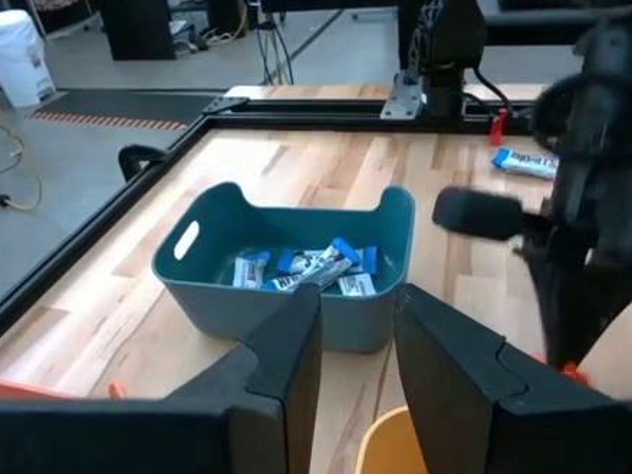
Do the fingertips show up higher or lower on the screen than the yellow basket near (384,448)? The fingertips are higher in the image.
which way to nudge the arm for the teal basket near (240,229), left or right left
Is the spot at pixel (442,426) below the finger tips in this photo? Yes.
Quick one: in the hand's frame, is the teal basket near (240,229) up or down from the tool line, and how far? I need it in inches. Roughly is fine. Go 4 inches down.
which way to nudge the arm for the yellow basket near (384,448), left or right right
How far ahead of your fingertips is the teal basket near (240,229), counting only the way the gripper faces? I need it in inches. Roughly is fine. 14 inches along the approach axis.
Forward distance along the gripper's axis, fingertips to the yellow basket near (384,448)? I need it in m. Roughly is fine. The yellow basket near (384,448) is 0.09 metres ahead.
